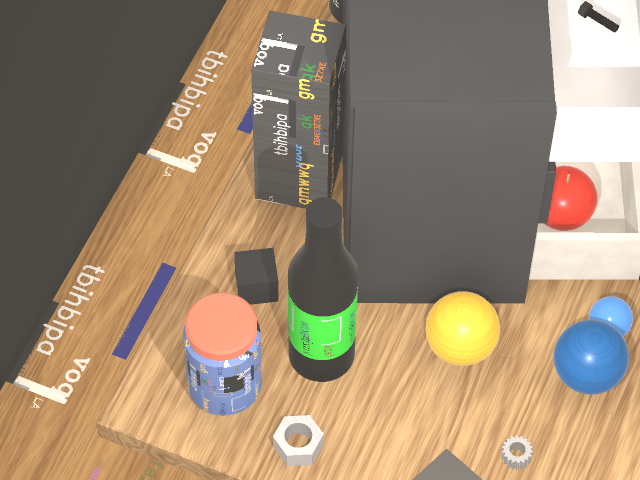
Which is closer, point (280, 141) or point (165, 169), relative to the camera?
point (280, 141)

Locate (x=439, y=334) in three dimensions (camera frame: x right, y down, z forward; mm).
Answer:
(105, 83, 1935)

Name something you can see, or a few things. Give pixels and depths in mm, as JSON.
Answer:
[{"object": "bottle", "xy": [322, 297], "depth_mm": 1847}, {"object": "jar", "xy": [222, 354], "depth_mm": 1855}]

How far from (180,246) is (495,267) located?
984 mm

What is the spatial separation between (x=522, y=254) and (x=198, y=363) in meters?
0.306

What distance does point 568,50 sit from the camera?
6.279 feet

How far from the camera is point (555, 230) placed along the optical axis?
2.039 m

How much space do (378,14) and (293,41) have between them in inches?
4.93

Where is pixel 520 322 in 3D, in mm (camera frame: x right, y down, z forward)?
(183, 75, 2002)

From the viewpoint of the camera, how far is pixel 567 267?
199.7 centimetres

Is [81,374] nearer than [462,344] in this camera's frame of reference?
No

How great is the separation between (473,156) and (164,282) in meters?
1.097

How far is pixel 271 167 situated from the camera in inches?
79.59

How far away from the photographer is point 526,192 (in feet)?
6.099

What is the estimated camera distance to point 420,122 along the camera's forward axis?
177.3 cm

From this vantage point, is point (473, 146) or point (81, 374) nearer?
point (473, 146)

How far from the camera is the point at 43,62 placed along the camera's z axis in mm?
2509

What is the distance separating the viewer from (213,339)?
1860mm
